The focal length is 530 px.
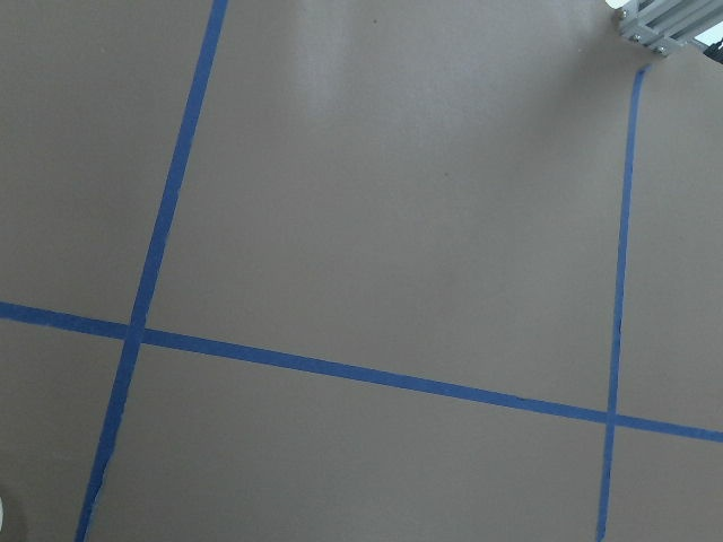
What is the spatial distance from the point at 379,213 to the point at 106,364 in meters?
0.219

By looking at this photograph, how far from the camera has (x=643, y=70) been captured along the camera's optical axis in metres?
0.532

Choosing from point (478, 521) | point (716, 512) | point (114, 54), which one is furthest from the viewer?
point (716, 512)

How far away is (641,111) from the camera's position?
52.4 centimetres

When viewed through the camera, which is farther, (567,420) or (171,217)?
(567,420)

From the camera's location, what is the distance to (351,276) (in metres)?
0.399

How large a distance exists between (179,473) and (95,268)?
0.144 m

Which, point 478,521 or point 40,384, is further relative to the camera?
point 478,521

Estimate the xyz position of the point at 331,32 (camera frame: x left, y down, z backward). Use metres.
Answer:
(0.024, -0.193, -0.418)

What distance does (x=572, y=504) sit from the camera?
44.1 centimetres

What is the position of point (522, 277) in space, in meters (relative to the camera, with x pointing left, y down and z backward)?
(-0.138, 0.003, -0.452)

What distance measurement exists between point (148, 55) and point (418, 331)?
0.280 metres

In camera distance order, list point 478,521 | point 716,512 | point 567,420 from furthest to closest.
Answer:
1. point 716,512
2. point 567,420
3. point 478,521

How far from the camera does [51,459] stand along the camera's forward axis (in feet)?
1.045

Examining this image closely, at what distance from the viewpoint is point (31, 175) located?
33.3 centimetres

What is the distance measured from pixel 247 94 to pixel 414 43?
152 mm

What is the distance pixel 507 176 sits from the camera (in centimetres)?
45.9

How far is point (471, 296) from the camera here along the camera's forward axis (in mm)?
433

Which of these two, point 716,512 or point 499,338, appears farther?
point 716,512

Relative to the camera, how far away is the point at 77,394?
12.89 inches

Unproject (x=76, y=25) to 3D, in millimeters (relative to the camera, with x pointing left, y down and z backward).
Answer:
(193, -168, -353)

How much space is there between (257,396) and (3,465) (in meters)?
0.153

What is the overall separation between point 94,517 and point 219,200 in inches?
8.59
